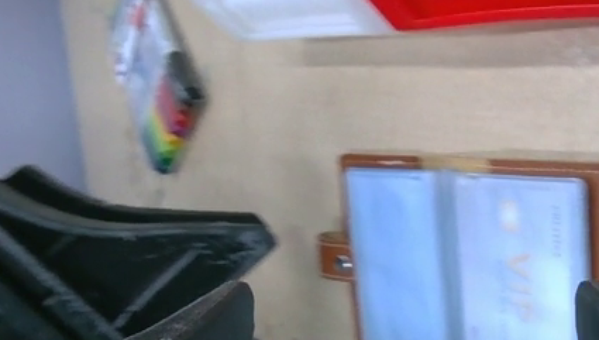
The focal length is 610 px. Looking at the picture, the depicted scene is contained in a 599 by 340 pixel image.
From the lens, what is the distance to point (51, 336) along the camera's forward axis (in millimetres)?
269

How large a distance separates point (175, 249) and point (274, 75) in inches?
4.83

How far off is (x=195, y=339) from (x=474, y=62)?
0.530ft

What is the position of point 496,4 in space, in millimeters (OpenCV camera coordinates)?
(58, -48, 176)

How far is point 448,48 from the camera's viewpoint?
24.2cm

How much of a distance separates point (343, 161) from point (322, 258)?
0.054 meters

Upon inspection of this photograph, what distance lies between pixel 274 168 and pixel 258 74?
0.055 meters

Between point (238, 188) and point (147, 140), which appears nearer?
point (238, 188)

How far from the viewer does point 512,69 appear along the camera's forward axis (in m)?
0.216

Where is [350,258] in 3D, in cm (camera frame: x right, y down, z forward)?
(2.6, 4.4, 30.3)

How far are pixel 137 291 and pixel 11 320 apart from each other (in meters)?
0.048

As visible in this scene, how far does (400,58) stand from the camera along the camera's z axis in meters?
0.266

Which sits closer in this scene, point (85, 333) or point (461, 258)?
point (461, 258)

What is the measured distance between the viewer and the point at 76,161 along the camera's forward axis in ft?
2.556

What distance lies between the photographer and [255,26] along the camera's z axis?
0.974 ft

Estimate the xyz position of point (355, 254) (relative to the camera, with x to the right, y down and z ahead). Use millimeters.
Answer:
(28, 41, 297)

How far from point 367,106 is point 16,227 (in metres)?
0.155

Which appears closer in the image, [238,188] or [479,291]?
[479,291]

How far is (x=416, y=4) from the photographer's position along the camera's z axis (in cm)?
20.1

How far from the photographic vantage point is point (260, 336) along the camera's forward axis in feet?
1.403

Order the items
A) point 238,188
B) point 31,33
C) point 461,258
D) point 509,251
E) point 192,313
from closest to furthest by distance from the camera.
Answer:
point 192,313 < point 509,251 < point 461,258 < point 238,188 < point 31,33

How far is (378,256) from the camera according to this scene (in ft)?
0.916

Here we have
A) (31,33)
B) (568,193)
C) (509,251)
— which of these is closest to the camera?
(568,193)
